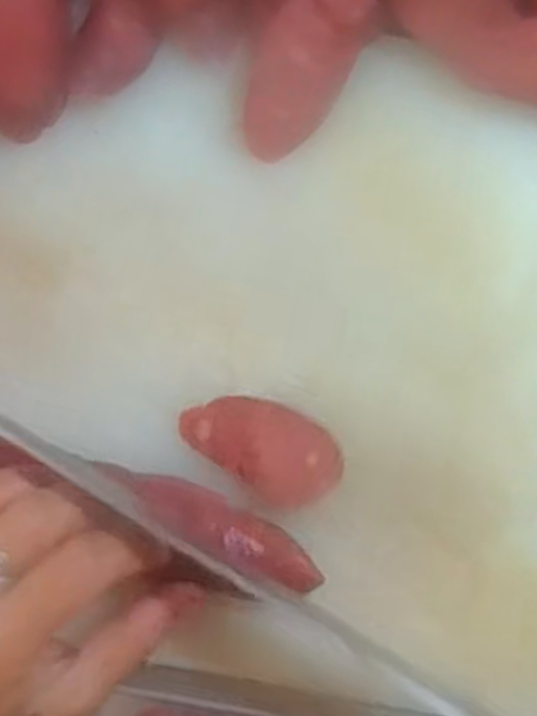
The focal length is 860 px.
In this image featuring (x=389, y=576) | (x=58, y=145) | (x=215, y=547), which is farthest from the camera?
(x=58, y=145)

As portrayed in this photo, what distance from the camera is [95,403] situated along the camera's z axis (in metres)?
0.369

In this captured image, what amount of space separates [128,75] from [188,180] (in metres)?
0.059

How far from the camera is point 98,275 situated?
0.387 metres

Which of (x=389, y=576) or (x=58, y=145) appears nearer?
(x=389, y=576)

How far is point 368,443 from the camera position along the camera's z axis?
36.7 centimetres

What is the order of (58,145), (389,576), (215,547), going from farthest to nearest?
1. (58,145)
2. (389,576)
3. (215,547)

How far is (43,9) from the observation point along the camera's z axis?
37.5 centimetres

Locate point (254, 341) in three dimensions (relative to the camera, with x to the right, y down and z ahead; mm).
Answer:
(-6, -8, 379)

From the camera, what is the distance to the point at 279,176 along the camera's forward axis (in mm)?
395

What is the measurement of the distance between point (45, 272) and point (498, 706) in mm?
263

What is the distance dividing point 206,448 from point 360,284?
0.322ft

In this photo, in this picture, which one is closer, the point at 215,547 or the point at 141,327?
the point at 215,547

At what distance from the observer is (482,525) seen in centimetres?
36.5

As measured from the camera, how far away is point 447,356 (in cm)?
37.3

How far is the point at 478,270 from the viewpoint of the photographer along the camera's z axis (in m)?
0.378

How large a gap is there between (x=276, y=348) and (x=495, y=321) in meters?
0.096

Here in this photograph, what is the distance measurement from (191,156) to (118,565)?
0.646ft

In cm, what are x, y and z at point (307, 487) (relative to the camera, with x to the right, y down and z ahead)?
(1.6, 5.2, 34.8)

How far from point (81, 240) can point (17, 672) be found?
18.6cm

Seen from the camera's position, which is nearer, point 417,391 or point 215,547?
point 215,547

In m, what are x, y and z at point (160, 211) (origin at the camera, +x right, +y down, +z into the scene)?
(-0.049, -0.068, 0.395)

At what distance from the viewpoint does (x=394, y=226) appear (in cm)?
38.4
